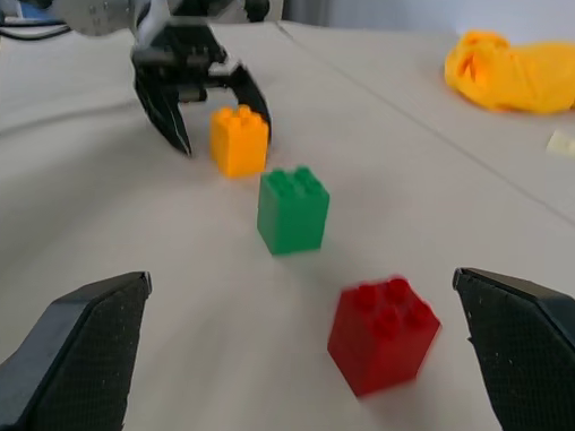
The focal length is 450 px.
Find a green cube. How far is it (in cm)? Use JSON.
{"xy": [293, 209], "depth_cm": 25.3}
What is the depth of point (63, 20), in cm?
32.8
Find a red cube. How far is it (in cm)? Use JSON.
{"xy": [383, 334], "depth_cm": 18.1}
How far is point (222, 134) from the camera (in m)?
0.321
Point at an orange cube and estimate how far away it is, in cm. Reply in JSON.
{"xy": [240, 139], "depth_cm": 31.7}
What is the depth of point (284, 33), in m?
0.755
